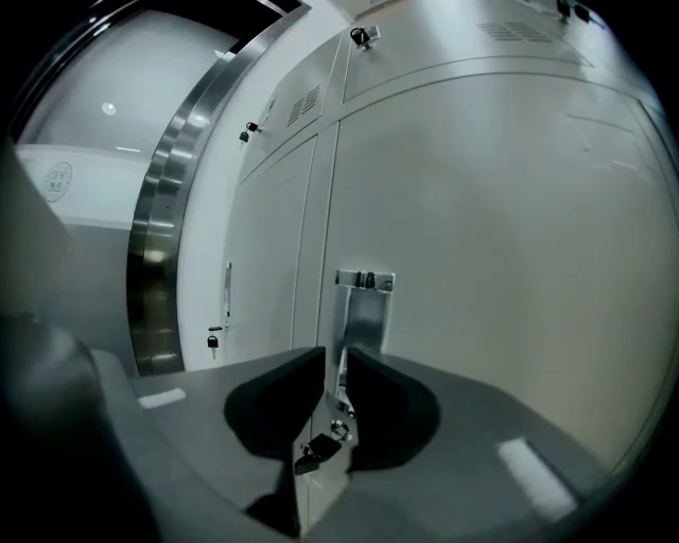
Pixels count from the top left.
What's the distance from my viewpoint to the surface at (408, 383)?
(1) 0.105 metres (2) 0.054 metres (3) 0.028 metres (4) 0.015 metres
(2)
Straight-line distance, the surface at (396, 379) to the surface at (408, 383)?
0.006 metres
distance camera the surface at (396, 379)
(1) 0.106 metres (2) 0.191 metres (3) 0.058 metres
(3)
What's the camera depth reading for the surface at (411, 389)?
(1) 0.050 metres (2) 0.028 metres
(1)
